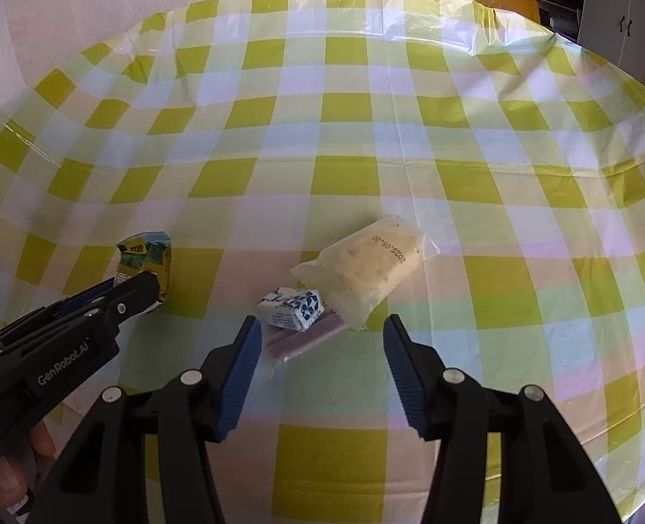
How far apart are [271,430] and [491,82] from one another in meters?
0.427

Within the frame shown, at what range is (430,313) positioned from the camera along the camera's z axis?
0.161 meters

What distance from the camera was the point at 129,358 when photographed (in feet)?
0.494

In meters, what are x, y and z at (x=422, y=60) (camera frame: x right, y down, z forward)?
(0.136, -0.270, 0.298)

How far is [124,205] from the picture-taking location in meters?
0.237

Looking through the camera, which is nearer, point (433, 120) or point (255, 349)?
point (255, 349)

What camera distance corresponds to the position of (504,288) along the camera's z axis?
0.165 meters

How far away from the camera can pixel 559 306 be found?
152 millimetres

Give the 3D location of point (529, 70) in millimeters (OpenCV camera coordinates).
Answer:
(287, -262, 248)

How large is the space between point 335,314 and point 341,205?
97mm

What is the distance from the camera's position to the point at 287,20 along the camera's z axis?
29.6cm

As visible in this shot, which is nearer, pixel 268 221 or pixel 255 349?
pixel 255 349

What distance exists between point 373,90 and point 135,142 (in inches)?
11.95

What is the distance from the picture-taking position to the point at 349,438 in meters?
0.125

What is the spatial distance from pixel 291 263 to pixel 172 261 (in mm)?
93

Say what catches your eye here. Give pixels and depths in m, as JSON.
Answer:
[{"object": "purple stick snack", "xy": [305, 339], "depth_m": 0.144}, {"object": "pale snack", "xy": [366, 262], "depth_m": 0.152}]

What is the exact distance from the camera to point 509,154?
0.234 metres

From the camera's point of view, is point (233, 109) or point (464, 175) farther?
point (233, 109)
